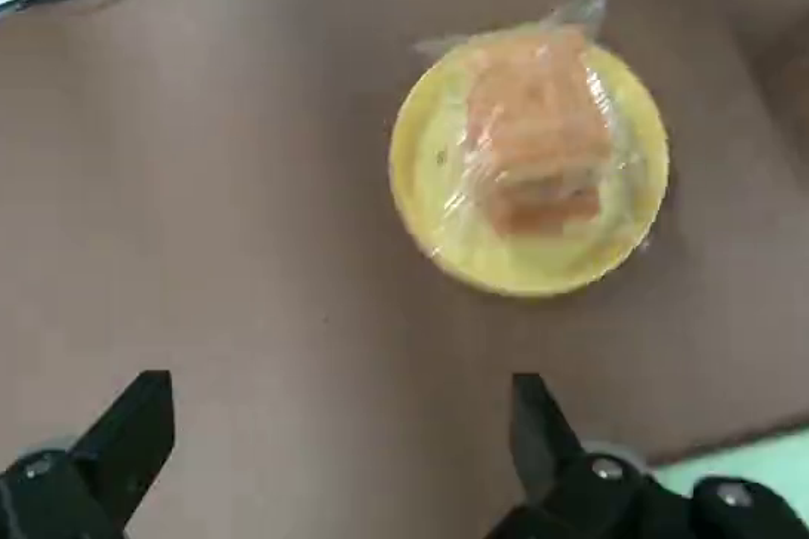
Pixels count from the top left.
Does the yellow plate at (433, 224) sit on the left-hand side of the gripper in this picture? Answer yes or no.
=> No.
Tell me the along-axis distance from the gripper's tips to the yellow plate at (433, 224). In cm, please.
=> Approx. 25.2 cm.
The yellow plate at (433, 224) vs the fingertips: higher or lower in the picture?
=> Higher.
